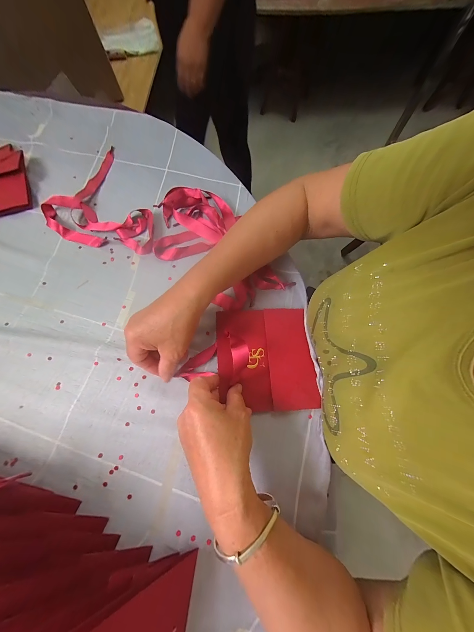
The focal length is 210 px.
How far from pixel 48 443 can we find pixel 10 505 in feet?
0.23

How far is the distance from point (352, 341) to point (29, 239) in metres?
0.55

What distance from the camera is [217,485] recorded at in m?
0.18

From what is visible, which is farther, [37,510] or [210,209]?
[210,209]

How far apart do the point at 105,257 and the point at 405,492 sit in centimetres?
48.6

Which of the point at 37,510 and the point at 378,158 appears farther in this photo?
the point at 37,510

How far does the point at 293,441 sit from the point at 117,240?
1.386 feet

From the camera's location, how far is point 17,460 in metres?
0.27

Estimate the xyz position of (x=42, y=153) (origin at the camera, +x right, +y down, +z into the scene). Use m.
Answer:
(-0.428, -0.356, 0.468)

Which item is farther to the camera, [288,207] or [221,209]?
[221,209]

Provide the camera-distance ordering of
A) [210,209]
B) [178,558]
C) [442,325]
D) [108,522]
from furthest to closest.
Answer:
[210,209]
[108,522]
[178,558]
[442,325]

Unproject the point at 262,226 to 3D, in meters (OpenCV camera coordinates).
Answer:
(0.030, -0.106, 0.251)

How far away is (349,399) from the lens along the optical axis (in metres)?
0.23

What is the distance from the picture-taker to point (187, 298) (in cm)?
22.8

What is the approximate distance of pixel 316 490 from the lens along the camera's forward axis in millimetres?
248

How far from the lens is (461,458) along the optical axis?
0.504 ft

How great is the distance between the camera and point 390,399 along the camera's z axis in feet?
0.64

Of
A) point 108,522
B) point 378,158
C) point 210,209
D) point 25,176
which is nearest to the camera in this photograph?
point 378,158

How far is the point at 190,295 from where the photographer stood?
22.9cm

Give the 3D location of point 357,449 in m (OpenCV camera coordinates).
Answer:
(0.123, 0.137, 0.219)

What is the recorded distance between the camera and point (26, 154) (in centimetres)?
46.5

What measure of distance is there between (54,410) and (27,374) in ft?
0.24

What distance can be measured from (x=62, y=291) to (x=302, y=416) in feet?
1.37
